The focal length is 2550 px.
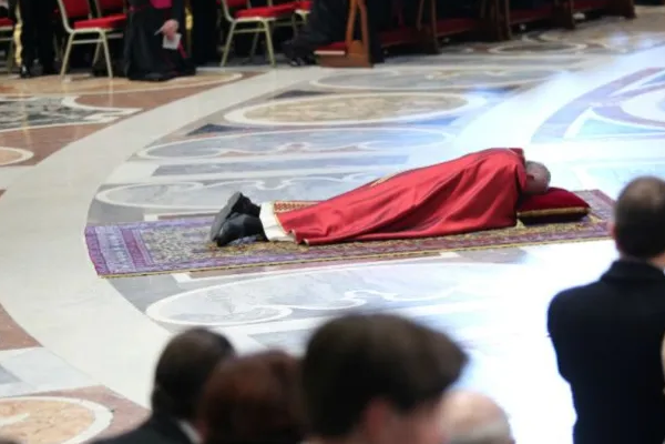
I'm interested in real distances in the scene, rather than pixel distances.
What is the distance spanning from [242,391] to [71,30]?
1930 centimetres

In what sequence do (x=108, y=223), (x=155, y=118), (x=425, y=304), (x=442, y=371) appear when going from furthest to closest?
(x=155, y=118), (x=108, y=223), (x=425, y=304), (x=442, y=371)

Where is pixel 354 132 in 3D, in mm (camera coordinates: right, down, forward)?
(138, -570, 16292)

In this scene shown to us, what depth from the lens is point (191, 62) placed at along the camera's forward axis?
22.8m

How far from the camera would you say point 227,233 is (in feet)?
36.7

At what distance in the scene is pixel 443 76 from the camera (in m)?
20.5

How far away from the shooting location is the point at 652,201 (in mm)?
4858

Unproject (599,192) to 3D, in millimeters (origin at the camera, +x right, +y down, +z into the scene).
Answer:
(1298, -143, 12434)

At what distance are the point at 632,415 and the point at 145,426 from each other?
1.35m

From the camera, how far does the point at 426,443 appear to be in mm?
2965

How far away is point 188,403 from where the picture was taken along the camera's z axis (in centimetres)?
369

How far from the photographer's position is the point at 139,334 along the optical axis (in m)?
9.04

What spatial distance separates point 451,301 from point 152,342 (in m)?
1.24

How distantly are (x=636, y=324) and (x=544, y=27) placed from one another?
2203 cm

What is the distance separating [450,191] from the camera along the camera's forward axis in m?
11.4

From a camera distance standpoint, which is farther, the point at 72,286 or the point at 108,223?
the point at 108,223

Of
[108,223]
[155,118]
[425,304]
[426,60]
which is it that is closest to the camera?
[425,304]

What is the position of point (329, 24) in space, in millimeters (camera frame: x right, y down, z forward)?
(-24, -1703, 22089)

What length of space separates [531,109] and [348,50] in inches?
204

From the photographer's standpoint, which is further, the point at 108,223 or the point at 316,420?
the point at 108,223

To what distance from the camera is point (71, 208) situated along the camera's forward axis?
42.9 ft

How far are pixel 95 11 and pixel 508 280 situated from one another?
45.1 ft
